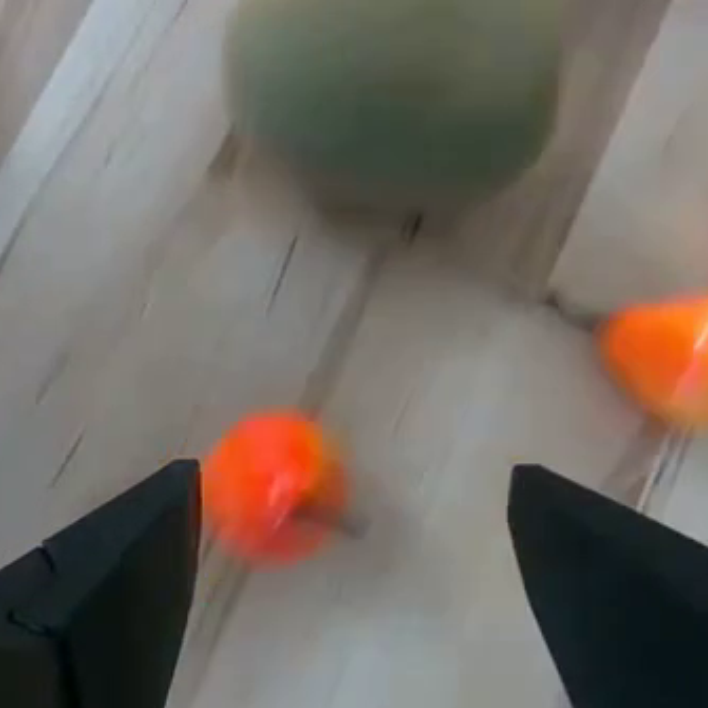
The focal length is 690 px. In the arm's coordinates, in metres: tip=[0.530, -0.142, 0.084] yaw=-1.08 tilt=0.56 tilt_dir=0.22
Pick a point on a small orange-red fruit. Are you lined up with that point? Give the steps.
Small orange-red fruit: pixel (272, 485)
Going straight down, the gripper lands at: (325, 506)
Offset right in the picture ≈ -0.011 m
Offset up in the picture ≈ 0.003 m
Picture right, in the arm's axes = (cos(yaw), sin(yaw)) = (cos(-1.08), sin(-1.08)) = (0.471, -0.882)
Picture up, in the arm's axes = (-sin(yaw), cos(yaw)) = (0.882, 0.471)
Move = offset right · picture right + offset up · picture up = -0.011 · (0.471, -0.882) + 0.003 · (0.882, 0.471) = (-0.003, 0.011) m
Target = tip + move = (0.530, -0.142) + (-0.003, 0.011) = (0.527, -0.131) m
Length of the move = √((-0.003)² + 0.011²) = 0.011 m
Lined up (within 0.02 m)? 0.011 < 0.02, so yes
